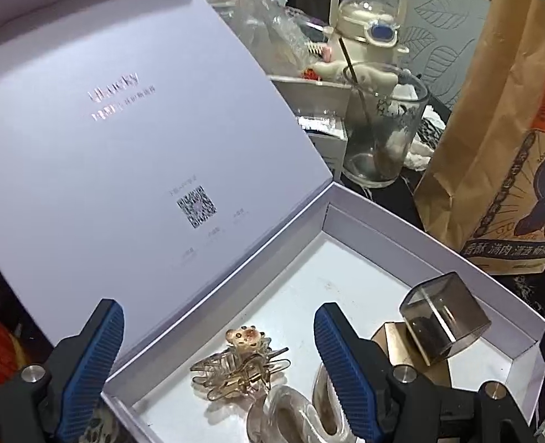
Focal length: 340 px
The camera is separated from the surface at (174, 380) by 0.203 m.
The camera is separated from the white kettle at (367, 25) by 0.321 m.
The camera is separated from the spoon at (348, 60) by 0.304 m.
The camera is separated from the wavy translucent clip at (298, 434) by 0.160 m.
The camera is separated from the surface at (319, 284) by 0.264 m.
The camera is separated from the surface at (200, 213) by 0.195 m.
